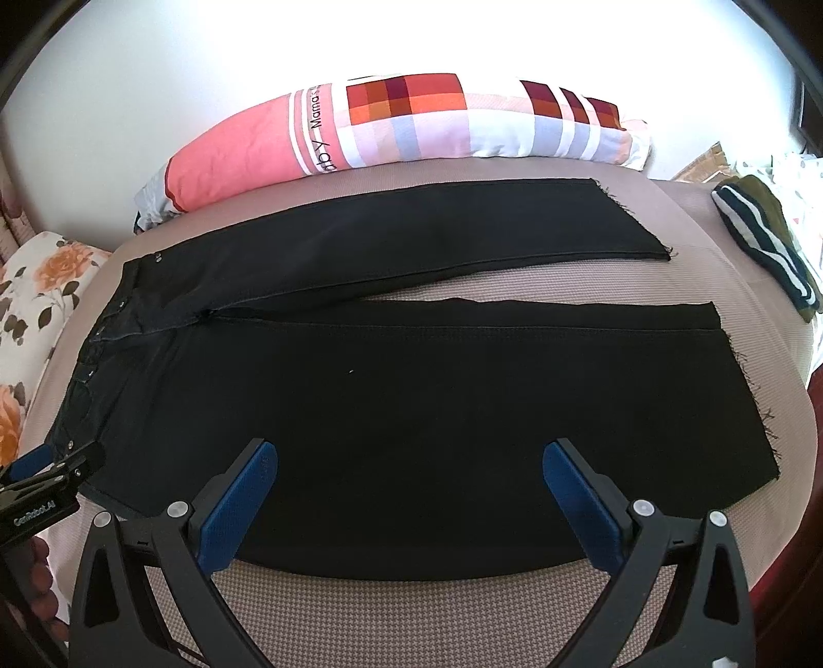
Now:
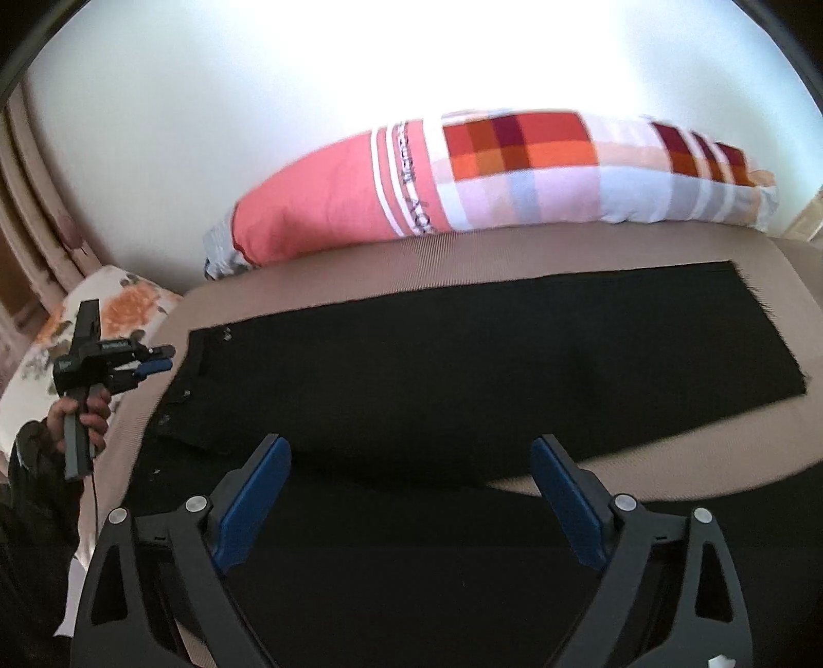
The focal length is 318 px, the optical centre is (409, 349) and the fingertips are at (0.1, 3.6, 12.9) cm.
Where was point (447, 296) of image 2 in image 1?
[338, 202]
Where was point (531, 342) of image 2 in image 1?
[401, 221]
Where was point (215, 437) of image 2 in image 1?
[144, 327]
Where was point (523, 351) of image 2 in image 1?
[394, 226]
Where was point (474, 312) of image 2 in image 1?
[358, 209]
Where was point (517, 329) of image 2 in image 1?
[390, 215]
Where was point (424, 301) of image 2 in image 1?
[319, 207]
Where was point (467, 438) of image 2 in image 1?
[351, 275]
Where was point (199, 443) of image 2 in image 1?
[131, 333]
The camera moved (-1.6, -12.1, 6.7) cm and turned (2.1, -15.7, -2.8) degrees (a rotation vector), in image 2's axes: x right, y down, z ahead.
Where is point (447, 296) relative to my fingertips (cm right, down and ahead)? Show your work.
Match in image 1: (338, 202)
Lens distortion: too large to triangulate
Depth by eye ≈ 31.8 cm
Right of the camera = (x − centre x) × depth / focal length = (447 − 409) × 31.8 / 318 = 3.8 cm
Down from the camera = (y − centre y) × depth / focal length = (296 − 349) × 31.8 / 318 = -5.3 cm
Offset = (right, down, depth) − fingertips = (3.8, -5.3, 31.8) − (0.1, 3.6, 12.9) = (3.7, -8.9, 18.9) cm
Between the fingers? no
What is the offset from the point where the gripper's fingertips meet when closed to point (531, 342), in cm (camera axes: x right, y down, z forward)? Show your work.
Match in image 1: (401, 221)
Lens distortion: too large to triangulate
Depth by eye ≈ 25.3 cm
Right of the camera ≈ 10.2 cm
Down from the camera ≈ -0.6 cm
Offset = (right, down, depth) − fingertips = (10.2, -0.6, 25.3) − (0.1, 3.6, 12.9) = (10.1, -4.2, 12.4) cm
Between the fingers? no
